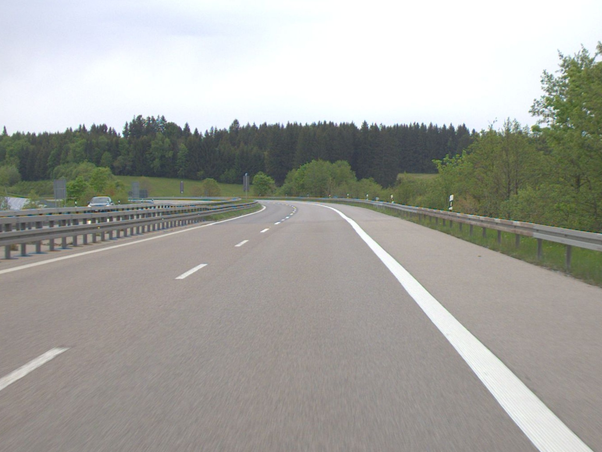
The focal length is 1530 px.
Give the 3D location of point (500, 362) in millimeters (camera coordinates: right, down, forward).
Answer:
(1805, 1225, 13872)

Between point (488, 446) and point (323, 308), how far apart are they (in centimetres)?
1075

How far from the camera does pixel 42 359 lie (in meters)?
14.1

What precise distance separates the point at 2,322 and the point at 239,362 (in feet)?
16.9

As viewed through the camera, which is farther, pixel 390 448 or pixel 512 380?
pixel 512 380

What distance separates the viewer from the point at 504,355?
14563 millimetres

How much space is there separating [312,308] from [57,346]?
544 cm

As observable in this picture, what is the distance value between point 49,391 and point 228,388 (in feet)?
4.51

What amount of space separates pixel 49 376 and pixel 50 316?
6163 mm

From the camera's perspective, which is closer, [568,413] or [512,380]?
[568,413]

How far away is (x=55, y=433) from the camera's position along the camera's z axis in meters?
9.78

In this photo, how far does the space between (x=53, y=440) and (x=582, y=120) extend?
59.3 metres

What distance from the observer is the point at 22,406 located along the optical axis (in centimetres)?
1100

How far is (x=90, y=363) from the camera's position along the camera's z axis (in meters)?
13.7

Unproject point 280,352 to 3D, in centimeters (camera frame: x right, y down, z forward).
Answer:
(-20, 120, 1474)

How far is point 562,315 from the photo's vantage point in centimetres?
1894

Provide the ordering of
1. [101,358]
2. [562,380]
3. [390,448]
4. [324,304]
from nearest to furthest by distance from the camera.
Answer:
[390,448], [562,380], [101,358], [324,304]

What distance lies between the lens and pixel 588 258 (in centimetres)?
3171

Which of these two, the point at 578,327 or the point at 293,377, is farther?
the point at 578,327

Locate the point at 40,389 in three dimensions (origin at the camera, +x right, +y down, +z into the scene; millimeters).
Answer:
(-2013, 1255, 11966)

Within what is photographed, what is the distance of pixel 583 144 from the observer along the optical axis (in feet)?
189

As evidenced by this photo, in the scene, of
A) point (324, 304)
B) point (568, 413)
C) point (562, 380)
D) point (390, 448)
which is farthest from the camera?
point (324, 304)

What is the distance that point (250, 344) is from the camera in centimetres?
1547
